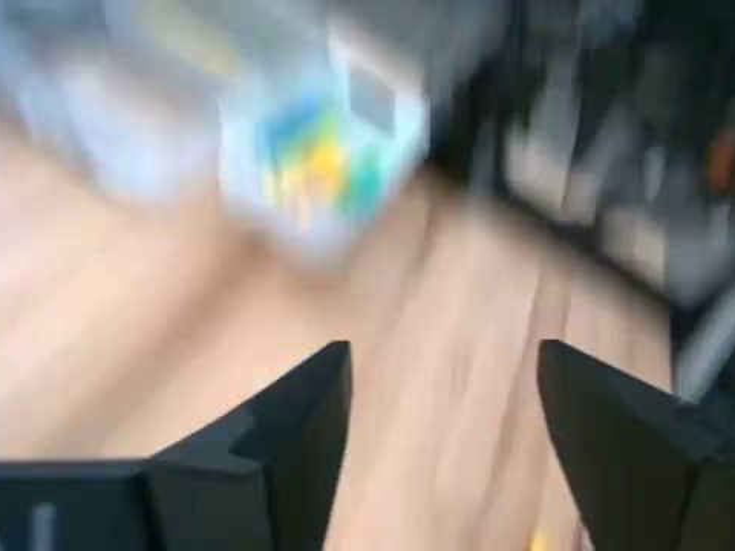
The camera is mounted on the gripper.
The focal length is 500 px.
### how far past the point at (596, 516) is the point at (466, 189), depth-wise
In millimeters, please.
I'd say 515 millimetres.

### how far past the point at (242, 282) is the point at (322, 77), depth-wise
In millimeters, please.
I'd say 113 millimetres.

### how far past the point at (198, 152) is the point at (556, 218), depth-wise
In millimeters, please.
I'd say 204 millimetres.

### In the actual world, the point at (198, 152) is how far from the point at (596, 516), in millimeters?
Straight line: 391 millimetres.

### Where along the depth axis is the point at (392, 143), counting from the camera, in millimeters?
Looks like 534 millimetres.

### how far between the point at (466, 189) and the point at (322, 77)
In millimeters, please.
Around 208 millimetres.

